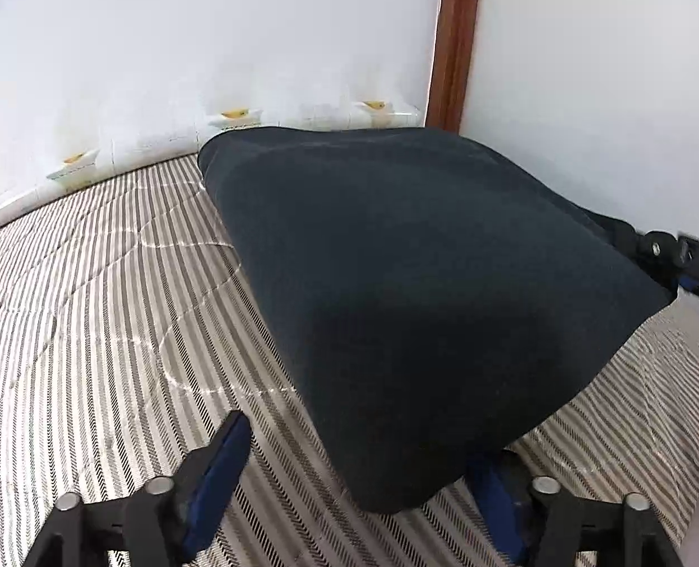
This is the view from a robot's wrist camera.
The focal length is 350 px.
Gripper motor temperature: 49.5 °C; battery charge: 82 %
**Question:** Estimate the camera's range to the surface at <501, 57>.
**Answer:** roughly 0.496 m

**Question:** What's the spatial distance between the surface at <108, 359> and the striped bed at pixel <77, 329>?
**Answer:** roughly 0.045 m

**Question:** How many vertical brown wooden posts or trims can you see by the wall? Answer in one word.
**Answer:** One

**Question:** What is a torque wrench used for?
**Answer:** A torque wrench is used to tighten a nut or bolt to a specific torque.

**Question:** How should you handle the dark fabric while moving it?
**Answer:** Grip it firmly by its edge and move it slowly so that it doesn't slip or bunch up.

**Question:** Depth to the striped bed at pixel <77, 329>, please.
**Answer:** roughly 0.177 m

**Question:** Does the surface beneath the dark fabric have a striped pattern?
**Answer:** Yes, the surface has a striped pattern.

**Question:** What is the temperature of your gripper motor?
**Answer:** 49.5 °C

